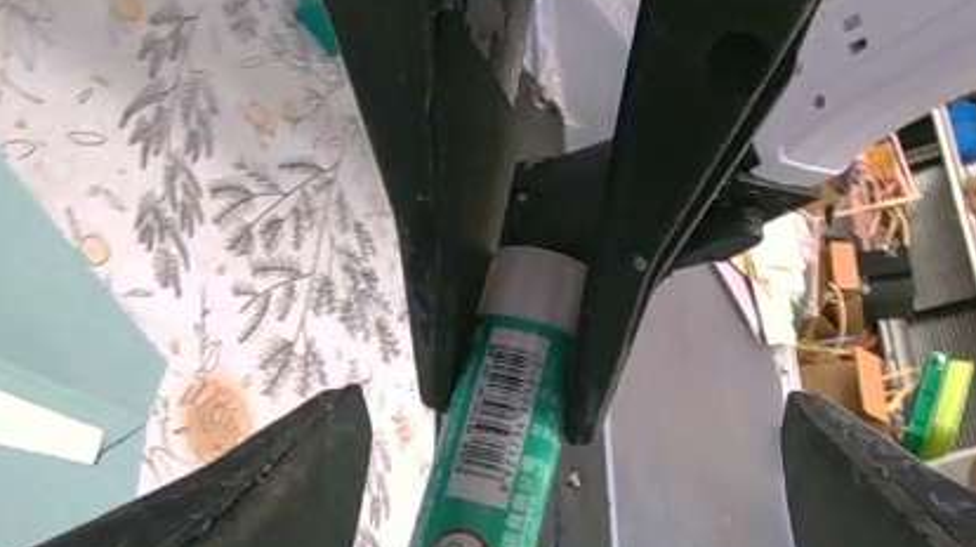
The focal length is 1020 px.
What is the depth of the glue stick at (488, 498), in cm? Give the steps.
Real span ≈ 1.8 cm
Opposite edges: (429, 482), (543, 513)
Apparent span = √((543 − 429)² + (513 − 482)²) = 118 px
Depth = focal length × real span ÷ apparent span = 1020 × 1.8 ÷ 118 = 15.6 cm
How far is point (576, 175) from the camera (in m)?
0.50
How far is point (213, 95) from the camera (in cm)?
35.3
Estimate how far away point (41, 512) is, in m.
0.25
